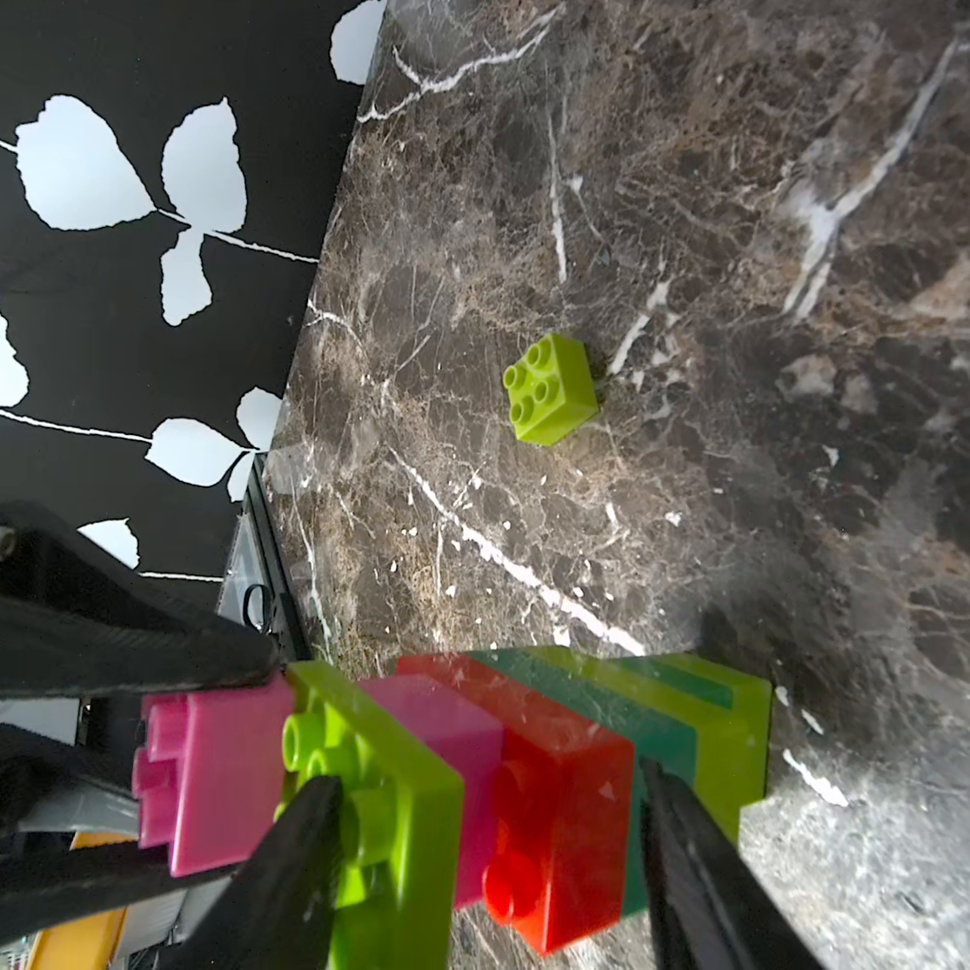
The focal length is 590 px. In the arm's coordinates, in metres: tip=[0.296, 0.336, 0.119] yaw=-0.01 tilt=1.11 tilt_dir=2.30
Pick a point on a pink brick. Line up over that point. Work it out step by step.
Pink brick: pixel (439, 718)
Where the gripper would land: (491, 797)
Error right in the picture ≈ -0.022 m
Error up in the picture ≈ 0.009 m
Picture right, in the arm's axes = (cos(yaw), sin(yaw)) = (cos(-0.01), sin(-0.01)) = (1.000, -0.010)
Picture up, in the arm's axes = (-sin(yaw), cos(yaw)) = (0.010, 1.000)
Move = error right · picture right + error up · picture up = -0.022 · (1.000, -0.010) + 0.009 · (0.010, 1.000) = (-0.022, 0.009) m
Goal = tip + move = (0.296, 0.336) + (-0.022, 0.009) = (0.274, 0.345) m
Distance to move = √((-0.022)² + 0.009²) = 0.024 m
Lined up before moving (within 0.02 m)? 0.024 ≥ 0.02, so no
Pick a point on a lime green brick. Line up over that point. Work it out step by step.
Lime green brick: pixel (550, 398)
Where the gripper would land: (491, 797)
Error right in the picture ≈ -0.076 m (as if seen from straight overhead; perspective puts the point's pixel right of the landing spot)
Error up in the picture ≈ 0.106 m
Picture right, in the arm's axes = (cos(yaw), sin(yaw)) = (cos(-0.01), sin(-0.01)) = (1.000, -0.010)
Picture up, in the arm's axes = (-sin(yaw), cos(yaw)) = (0.010, 1.000)
Move = error right · picture right + error up · picture up = -0.076 · (1.000, -0.010) + 0.106 · (0.010, 1.000) = (-0.075, 0.107) m
Goal = tip + move = (0.296, 0.336) + (-0.075, 0.107) = (0.221, 0.443) m
Distance to move = √((-0.075)² + 0.107²) = 0.131 m
Lined up before moving (within 0.02 m)? 0.131 ≥ 0.02, so no
